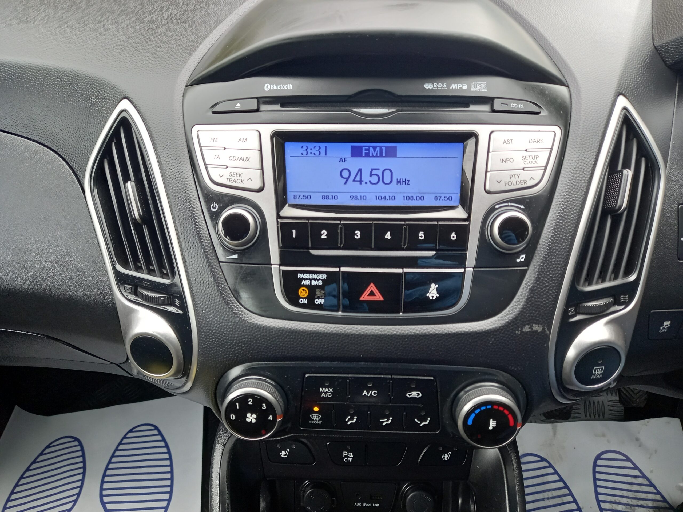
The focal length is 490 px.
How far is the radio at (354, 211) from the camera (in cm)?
36.2
